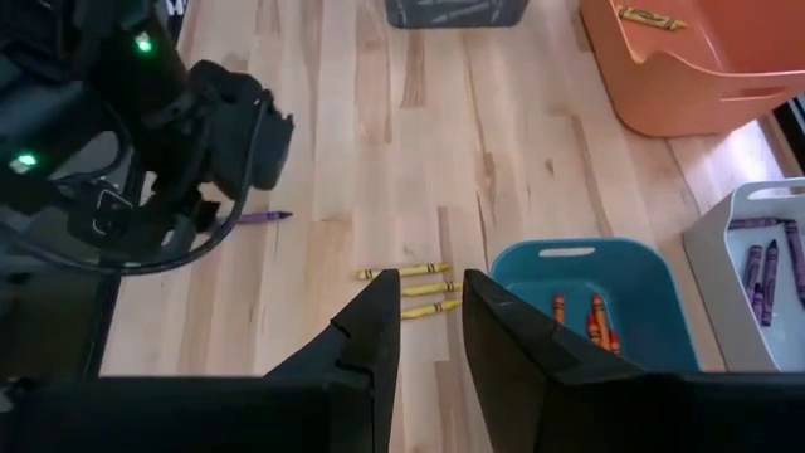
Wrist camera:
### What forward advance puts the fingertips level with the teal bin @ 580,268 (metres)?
0.236 metres

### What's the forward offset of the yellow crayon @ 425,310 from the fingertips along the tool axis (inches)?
9.3 inches

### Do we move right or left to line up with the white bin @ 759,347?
right

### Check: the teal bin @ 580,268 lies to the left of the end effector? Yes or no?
no

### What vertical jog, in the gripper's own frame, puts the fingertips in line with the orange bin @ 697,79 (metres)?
up by 0.049 metres

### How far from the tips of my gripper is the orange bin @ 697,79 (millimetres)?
384 millimetres

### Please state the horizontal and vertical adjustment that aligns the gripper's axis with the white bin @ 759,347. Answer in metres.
right by 0.278 metres and down by 0.151 metres

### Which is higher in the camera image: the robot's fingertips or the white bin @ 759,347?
the robot's fingertips

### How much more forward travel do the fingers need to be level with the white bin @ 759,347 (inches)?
6.8 inches

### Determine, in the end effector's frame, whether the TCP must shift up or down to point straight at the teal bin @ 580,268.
down

